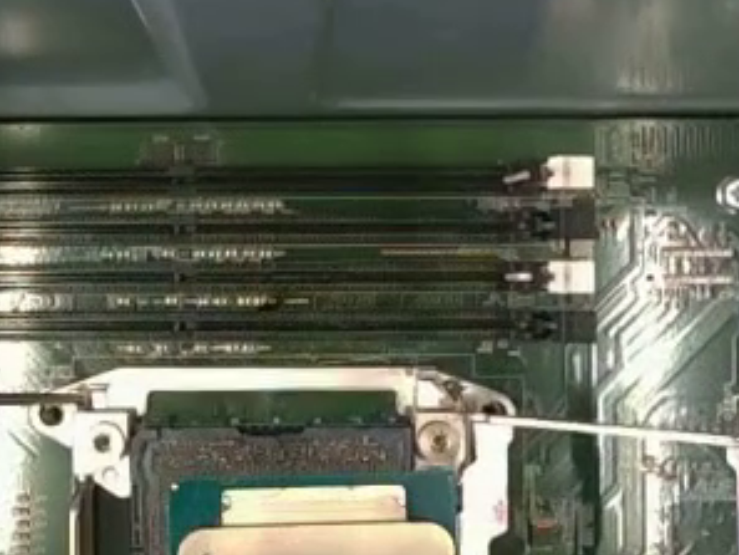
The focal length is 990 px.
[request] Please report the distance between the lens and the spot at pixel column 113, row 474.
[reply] It's 20.5 cm away.
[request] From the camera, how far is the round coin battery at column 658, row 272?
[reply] This photo doesn't show any round coin battery.
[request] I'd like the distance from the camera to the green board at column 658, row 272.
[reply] About 21.8 cm.
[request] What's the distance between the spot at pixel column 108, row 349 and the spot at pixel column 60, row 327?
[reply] The distance is about 1.1 cm.
